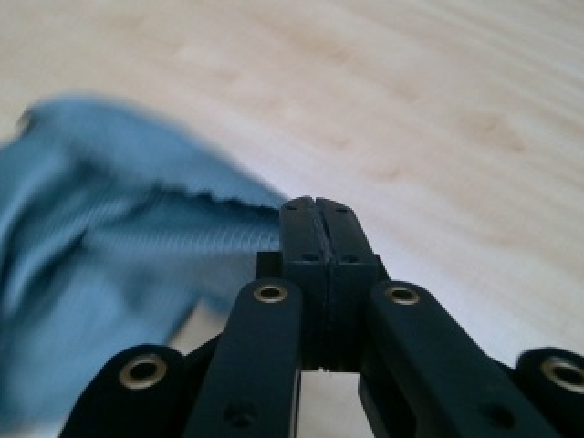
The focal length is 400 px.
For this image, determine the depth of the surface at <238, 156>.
22.0 cm.
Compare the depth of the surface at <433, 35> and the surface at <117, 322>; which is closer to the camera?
The surface at <117, 322>.
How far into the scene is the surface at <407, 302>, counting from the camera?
7.3 cm.
